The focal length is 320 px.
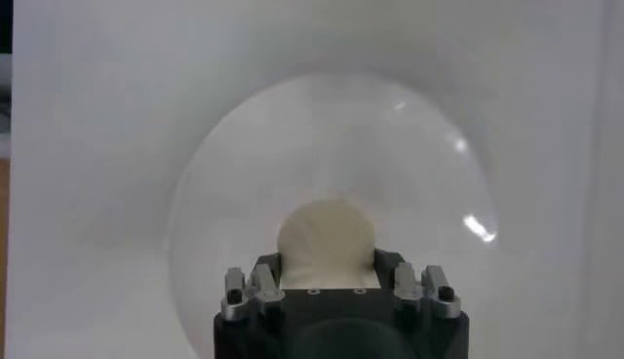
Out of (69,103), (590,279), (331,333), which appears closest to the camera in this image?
(331,333)

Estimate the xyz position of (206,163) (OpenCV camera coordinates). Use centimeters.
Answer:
(-9.2, -1.9, 27.3)

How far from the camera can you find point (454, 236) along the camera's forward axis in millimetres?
318

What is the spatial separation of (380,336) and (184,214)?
20.1 centimetres

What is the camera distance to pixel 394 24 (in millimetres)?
308

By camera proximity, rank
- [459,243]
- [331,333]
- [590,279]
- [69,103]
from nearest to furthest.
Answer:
[331,333] < [69,103] < [459,243] < [590,279]

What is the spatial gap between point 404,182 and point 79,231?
0.286 metres

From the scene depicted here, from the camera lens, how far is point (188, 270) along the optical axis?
27.6 centimetres

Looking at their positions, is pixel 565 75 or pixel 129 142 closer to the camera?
pixel 129 142

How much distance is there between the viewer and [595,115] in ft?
1.181

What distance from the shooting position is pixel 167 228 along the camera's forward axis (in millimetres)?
274

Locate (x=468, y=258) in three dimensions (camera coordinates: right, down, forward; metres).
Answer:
(0.155, 0.073, 0.322)

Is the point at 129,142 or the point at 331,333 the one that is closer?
the point at 331,333

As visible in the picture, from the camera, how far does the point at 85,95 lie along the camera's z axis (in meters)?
0.258

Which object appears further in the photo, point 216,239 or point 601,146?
point 601,146

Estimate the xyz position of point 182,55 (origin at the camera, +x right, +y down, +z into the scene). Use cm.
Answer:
(-11.2, -11.1, 27.1)

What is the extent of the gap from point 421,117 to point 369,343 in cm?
22.5

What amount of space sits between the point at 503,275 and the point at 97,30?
44.5cm

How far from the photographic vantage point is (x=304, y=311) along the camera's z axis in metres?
0.149

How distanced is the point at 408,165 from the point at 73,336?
326 millimetres

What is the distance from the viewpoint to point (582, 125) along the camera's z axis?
35.7 centimetres

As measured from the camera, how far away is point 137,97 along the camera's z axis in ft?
0.872

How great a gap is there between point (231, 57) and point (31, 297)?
0.256 m
